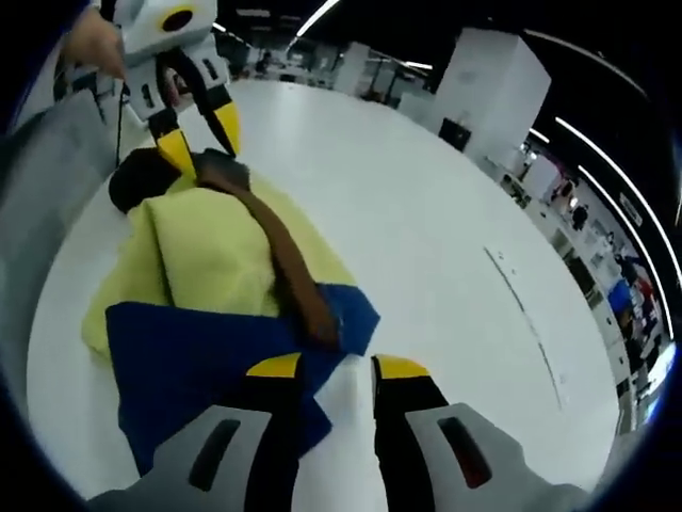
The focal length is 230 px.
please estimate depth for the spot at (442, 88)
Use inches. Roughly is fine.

The spot at (442, 88) sits about 89 in away.

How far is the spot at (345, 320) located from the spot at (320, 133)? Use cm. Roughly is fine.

About 44 cm, straight-line.

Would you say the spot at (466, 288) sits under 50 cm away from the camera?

Yes.

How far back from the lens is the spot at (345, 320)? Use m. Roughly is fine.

I'd say 0.14 m.

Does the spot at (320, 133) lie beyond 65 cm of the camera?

No.

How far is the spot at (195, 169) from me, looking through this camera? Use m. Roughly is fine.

Depth: 0.14 m.

